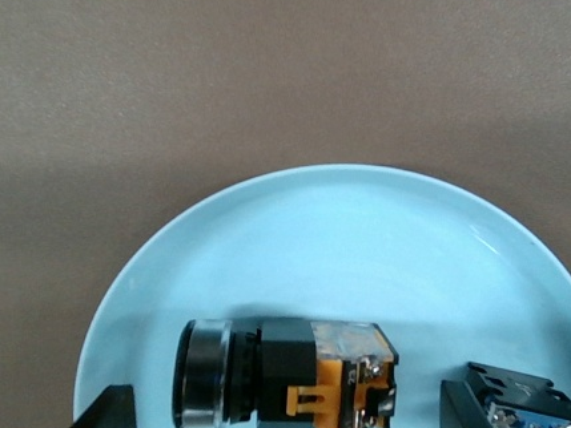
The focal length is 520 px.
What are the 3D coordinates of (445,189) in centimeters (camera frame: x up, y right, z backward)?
(0.8, 5.1, -16.1)

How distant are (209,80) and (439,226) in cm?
9.4

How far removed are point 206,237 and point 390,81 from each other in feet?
0.272

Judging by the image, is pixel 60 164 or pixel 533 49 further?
pixel 60 164

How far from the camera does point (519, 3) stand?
0.165m

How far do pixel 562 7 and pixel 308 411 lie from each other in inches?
6.09

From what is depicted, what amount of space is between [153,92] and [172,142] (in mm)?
18

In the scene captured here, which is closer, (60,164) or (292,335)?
(292,335)

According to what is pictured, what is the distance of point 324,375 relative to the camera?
0.155 meters

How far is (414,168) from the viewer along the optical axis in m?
0.178

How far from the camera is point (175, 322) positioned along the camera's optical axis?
0.192 metres

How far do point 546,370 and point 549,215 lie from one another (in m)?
0.056

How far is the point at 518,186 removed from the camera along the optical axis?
6.92 inches

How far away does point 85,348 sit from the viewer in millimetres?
179

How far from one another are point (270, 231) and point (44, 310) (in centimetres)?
9.1

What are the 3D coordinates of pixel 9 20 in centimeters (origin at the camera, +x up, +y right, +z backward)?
(6.7, -9.5, -18.2)

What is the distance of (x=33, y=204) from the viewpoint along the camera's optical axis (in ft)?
0.632

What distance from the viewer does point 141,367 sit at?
19.3 cm

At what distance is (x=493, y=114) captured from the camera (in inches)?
6.78

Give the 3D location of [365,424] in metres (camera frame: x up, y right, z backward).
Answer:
(-0.063, 0.024, -0.155)
